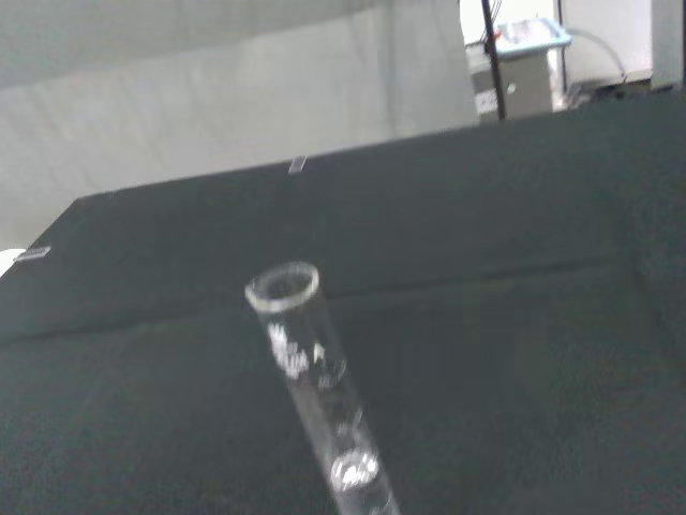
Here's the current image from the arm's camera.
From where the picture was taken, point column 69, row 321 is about 66.5 cm away.
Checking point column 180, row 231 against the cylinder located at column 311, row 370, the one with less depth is the cylinder located at column 311, row 370.
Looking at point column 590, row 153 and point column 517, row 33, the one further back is point column 517, row 33.
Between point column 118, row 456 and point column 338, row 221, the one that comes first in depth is point column 118, row 456.
